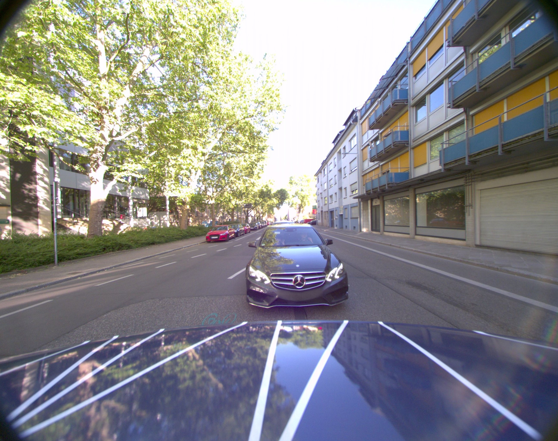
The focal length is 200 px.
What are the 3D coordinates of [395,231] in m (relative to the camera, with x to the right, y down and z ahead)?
(8.95, 0.66, 15.17)

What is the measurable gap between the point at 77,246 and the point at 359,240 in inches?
667

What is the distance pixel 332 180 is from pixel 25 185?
33887 mm

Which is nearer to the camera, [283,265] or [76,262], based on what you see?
[283,265]

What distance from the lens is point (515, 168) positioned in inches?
285

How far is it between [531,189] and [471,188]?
2.07 meters

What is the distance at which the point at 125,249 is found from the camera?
10.9 meters

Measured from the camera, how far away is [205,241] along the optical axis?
1726 centimetres

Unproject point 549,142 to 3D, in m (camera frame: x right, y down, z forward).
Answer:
(7.25, -2.16, 5.28)

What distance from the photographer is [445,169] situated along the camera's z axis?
28.6 feet

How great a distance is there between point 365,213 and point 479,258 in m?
13.8

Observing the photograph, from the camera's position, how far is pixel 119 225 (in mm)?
19453

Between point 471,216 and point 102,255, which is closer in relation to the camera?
point 471,216

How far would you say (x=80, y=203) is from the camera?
21.2 m

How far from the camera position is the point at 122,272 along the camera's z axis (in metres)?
7.35

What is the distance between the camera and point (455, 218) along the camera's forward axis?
16695 millimetres

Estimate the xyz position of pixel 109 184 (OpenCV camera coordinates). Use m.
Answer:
(-9.44, -2.08, 10.82)

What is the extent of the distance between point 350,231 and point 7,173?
28.6m

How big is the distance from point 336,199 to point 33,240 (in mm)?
31069

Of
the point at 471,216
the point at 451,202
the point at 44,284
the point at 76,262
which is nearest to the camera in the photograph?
the point at 44,284

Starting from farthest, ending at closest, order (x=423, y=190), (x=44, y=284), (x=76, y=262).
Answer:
1. (x=423, y=190)
2. (x=76, y=262)
3. (x=44, y=284)

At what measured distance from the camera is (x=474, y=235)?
8.88 m

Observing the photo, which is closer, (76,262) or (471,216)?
(76,262)
